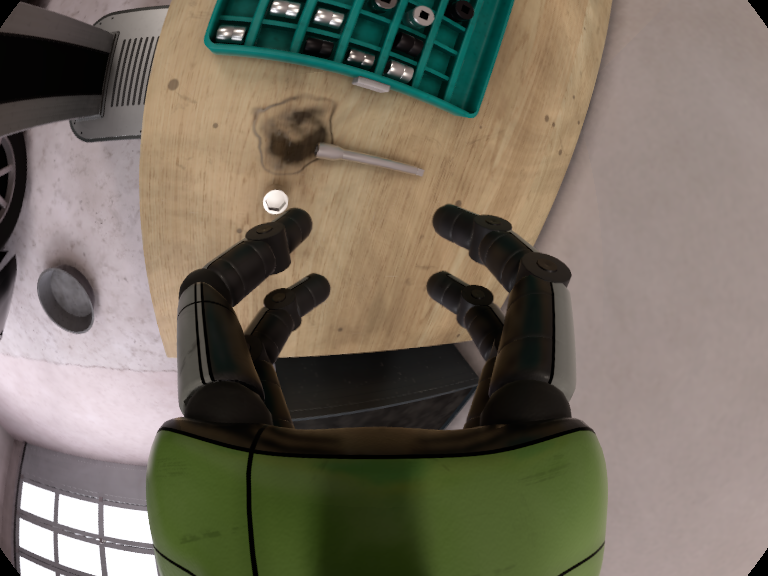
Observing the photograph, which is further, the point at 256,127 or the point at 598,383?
the point at 598,383

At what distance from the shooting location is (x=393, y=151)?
0.303 meters

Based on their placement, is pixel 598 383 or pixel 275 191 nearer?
pixel 275 191

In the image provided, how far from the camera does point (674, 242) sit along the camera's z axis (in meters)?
0.257

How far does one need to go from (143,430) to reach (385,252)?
8.721 feet

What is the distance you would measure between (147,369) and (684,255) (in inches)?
89.68

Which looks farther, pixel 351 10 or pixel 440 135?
pixel 440 135

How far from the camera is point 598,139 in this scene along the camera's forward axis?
1.173ft

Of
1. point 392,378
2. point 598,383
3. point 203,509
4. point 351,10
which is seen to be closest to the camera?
point 203,509

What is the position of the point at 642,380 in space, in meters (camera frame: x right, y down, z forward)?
(0.419, 0.150, 0.297)

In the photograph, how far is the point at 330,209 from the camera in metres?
0.317

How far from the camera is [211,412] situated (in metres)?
0.040

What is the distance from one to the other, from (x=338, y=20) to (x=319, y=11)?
21mm

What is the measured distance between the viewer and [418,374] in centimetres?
59.5

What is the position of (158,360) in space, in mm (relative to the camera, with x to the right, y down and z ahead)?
(-1377, 443, 1278)

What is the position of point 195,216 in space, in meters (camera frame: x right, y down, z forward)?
(-0.209, -0.079, 0.254)

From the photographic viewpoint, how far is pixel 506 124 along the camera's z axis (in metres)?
0.330

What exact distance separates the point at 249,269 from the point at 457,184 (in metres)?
0.342

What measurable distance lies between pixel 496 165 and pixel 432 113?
13.7cm

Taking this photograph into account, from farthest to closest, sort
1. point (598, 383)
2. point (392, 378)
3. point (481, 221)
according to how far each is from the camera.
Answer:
point (392, 378), point (598, 383), point (481, 221)

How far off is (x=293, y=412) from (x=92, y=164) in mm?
1309

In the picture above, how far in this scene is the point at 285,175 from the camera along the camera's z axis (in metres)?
0.273

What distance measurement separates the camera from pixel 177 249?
263 mm
